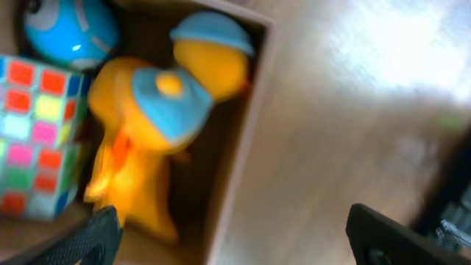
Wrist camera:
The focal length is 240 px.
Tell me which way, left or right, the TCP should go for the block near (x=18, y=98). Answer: Left
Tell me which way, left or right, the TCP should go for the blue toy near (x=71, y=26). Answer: Left
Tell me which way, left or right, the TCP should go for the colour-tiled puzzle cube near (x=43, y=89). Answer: Left
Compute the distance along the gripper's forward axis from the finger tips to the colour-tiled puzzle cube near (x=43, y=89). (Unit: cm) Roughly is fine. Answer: Around 9cm
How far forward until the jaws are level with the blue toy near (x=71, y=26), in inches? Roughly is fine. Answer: Around 4in
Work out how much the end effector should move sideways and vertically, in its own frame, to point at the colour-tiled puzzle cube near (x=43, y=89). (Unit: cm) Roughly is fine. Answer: Left 13cm; up 3cm
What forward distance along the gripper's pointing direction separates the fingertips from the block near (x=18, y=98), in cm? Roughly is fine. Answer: Around 9cm
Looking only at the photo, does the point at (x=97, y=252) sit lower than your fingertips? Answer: Yes
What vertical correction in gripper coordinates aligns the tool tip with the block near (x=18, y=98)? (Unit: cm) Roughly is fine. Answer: Up 2cm
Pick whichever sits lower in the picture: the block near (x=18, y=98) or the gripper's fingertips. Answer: The gripper's fingertips
